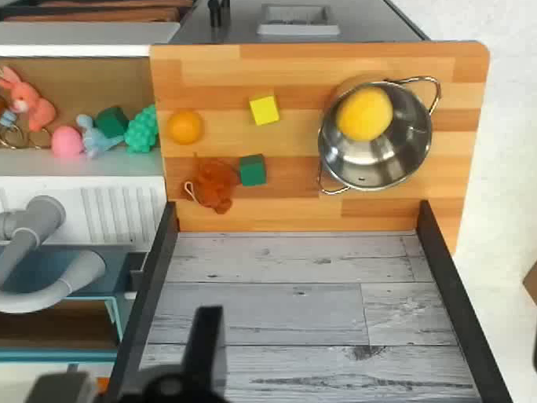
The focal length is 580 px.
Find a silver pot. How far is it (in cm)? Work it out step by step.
Pixel: (411, 152)
Endpoints: (318, 140), (432, 131)
Apparent span = sqrt((432 - 318)^2 + (140 - 131)^2) = 114 px
Physical span ≈ 13.5 cm
Distance from the camera = focal length * physical span / apparent span = 580 * 13.5 / 114 = 68.7 cm
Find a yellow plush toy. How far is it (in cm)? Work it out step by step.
Pixel: (365, 113)
Endpoints: (342, 132), (387, 97)
Apparent span = sqrt((387 - 342)^2 + (132 - 97)^2) = 57 px
Physical span ≈ 6.5 cm
Distance from the camera = focal length * physical span / apparent span = 580 * 6.5 / 57 = 66.1 cm
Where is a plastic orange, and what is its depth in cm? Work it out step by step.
Pixel: (184, 127)
Endpoints: (165, 127), (204, 127)
Apparent span = 204 - 165 = 39 px
Physical span ≈ 4.8 cm
Distance from the camera = focal length * physical span / apparent span = 580 * 4.8 / 39 = 71.4 cm
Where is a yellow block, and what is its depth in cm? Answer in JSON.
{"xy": [264, 109], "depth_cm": 67.3}
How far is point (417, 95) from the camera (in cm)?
62.3
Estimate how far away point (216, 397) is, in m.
0.108
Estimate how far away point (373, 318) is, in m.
0.616
